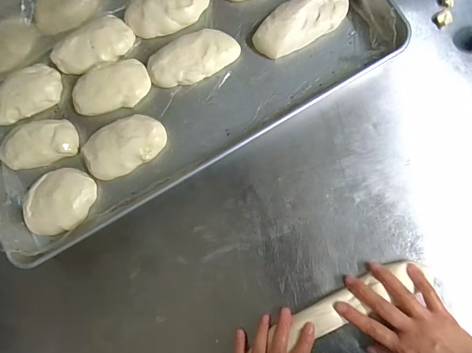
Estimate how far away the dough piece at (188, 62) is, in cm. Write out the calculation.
Edge pixels: (150, 80), (236, 40)
Physical size ≈ 13.5 cm
Apparent size = √((236 - 150)² + (80 - 40)²) = 95 px
Focal length ≈ 350 px
Distance = focal length × physical size / apparent size = 350 × 13.5 / 95 = 49.7 cm
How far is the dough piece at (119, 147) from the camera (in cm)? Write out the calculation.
Edge pixels: (85, 165), (163, 125)
Physical size ≈ 12.4 cm
Apparent size = √((163 - 85)² + (165 - 125)²) = 88 px
Distance = focal length × physical size / apparent size = 350 × 12.4 / 88 = 49.3 cm
